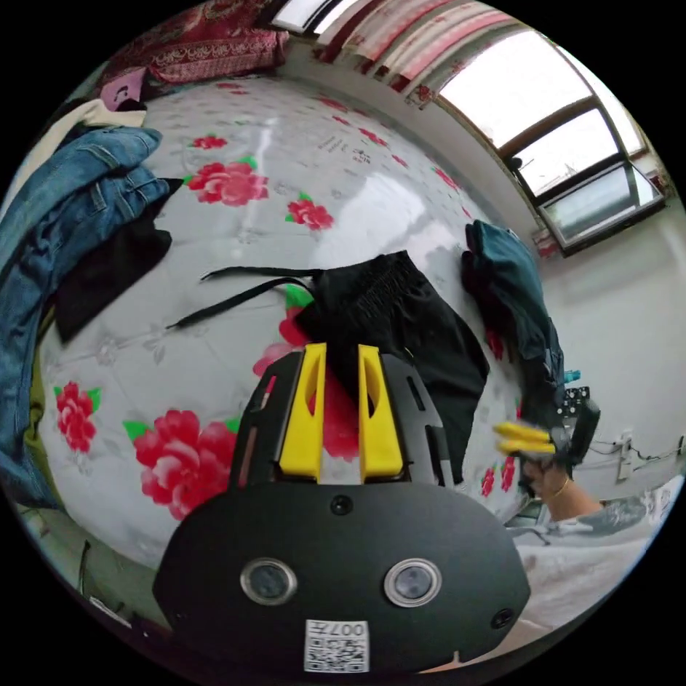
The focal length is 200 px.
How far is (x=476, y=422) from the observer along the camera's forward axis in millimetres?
364

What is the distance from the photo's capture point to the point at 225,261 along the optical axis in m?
0.216

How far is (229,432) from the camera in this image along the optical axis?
175 mm

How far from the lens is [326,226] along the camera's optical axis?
306 mm

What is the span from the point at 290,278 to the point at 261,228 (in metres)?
0.092

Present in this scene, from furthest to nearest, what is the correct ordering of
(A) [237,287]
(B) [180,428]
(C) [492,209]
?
(C) [492,209] → (A) [237,287] → (B) [180,428]

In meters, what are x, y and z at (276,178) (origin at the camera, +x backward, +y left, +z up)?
(-0.289, 0.122, 0.297)

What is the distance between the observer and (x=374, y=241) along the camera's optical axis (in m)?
0.353

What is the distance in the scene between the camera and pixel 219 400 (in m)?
0.179

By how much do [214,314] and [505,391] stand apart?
0.694 m

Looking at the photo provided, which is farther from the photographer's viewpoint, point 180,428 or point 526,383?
point 526,383

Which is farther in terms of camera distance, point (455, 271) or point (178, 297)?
point (455, 271)

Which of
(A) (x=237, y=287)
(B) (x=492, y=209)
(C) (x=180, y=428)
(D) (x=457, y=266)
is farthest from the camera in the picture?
(B) (x=492, y=209)

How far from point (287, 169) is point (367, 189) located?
7.66 inches

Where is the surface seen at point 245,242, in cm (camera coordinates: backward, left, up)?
(-23.4, 12.9, 13.2)

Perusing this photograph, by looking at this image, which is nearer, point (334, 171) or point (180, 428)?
point (180, 428)

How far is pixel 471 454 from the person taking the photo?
334mm

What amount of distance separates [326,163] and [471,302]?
50.8cm

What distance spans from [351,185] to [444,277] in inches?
11.98

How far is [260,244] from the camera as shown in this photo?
24.4 centimetres

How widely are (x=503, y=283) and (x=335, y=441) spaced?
0.515 meters

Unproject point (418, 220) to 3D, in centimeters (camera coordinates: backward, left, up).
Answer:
(-47.4, -20.2, 33.0)

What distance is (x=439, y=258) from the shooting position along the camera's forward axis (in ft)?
1.506
